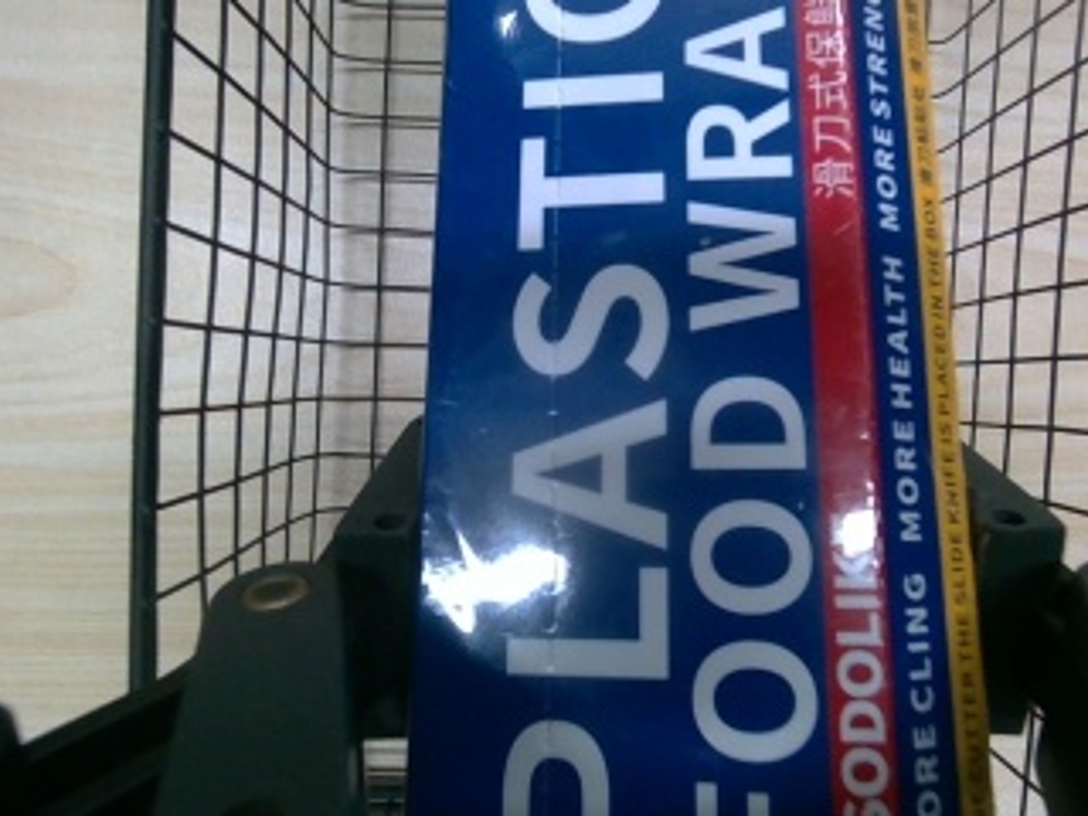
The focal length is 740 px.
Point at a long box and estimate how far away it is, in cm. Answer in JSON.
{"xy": [698, 654], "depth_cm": 6.6}
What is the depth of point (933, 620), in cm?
6.5
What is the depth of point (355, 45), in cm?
17.0
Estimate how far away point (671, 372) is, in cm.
7.1
